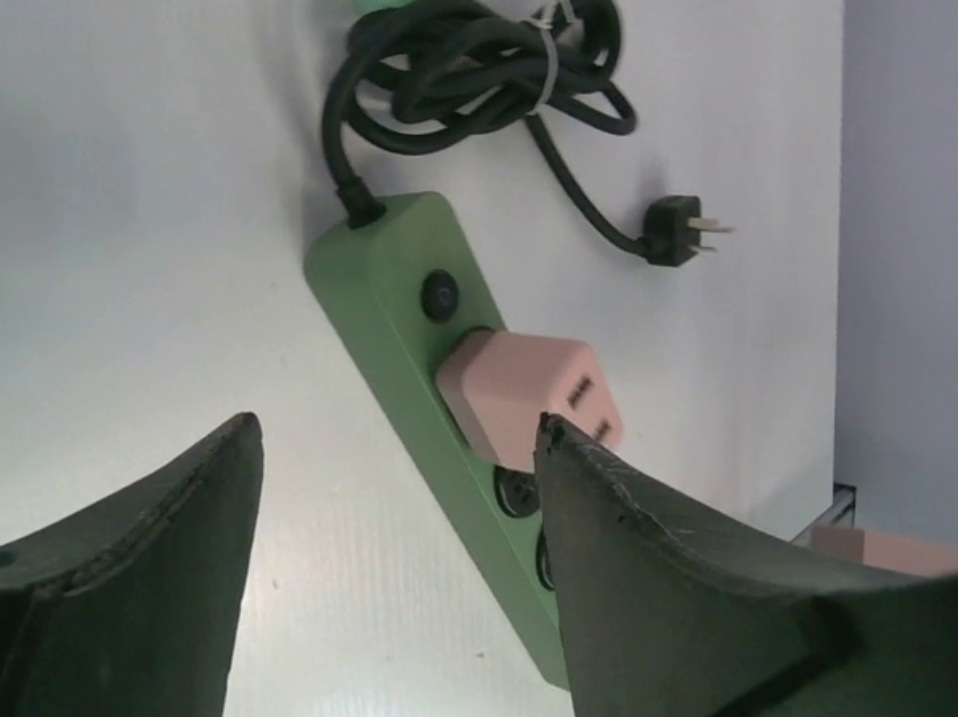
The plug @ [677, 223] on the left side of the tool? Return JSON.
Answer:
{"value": false}
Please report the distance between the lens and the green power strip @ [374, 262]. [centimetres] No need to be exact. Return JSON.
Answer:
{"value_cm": 20}
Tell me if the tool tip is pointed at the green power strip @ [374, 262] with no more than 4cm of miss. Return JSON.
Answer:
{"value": true}
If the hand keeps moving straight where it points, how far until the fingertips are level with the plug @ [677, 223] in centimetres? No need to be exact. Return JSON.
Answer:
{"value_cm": 19}
